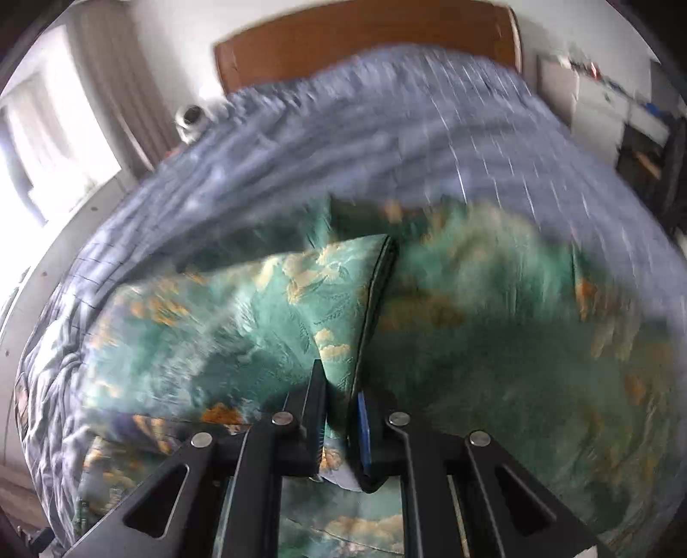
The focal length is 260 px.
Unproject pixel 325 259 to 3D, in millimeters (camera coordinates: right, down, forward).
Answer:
(-8, -24, 162)

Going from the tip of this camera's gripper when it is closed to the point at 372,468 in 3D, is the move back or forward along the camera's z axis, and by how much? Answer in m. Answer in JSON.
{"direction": "back", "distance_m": 0.065}

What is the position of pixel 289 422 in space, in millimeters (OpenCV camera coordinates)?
(-15, 38, 75)

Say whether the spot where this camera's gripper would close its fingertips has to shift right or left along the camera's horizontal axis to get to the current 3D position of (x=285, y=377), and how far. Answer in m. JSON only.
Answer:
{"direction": "left", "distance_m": 0.030}

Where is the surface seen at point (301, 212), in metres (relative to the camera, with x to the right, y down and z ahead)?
(-0.041, -0.098, 0.289)

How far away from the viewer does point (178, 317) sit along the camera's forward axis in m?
0.187

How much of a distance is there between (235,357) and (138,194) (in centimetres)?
85.6

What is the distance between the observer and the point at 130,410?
14.9 centimetres

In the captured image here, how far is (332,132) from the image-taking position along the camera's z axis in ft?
1.846

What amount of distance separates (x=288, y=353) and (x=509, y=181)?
15.54 inches

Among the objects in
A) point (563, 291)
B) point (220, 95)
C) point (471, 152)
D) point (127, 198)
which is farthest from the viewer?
point (220, 95)

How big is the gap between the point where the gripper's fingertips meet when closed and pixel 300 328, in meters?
0.034

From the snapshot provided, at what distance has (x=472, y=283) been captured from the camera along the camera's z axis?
0.659ft

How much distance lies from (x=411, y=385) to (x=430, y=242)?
5.76 inches

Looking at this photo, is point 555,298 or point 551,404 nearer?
point 551,404

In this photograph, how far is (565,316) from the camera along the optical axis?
14.4 centimetres

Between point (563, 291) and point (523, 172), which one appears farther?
point (523, 172)

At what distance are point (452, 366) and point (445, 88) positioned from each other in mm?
1133

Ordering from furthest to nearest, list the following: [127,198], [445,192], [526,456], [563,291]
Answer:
[127,198] → [445,192] → [563,291] → [526,456]

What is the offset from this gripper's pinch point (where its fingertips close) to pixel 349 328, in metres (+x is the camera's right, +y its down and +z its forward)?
(0.004, -0.023, -0.006)

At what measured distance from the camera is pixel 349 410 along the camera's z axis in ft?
0.337

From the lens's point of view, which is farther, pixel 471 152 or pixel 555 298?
pixel 471 152

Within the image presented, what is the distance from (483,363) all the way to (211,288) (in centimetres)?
20.2

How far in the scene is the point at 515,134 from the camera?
1.465 feet

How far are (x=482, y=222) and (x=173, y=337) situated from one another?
296 millimetres

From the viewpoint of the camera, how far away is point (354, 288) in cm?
13.9

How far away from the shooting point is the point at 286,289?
161 mm
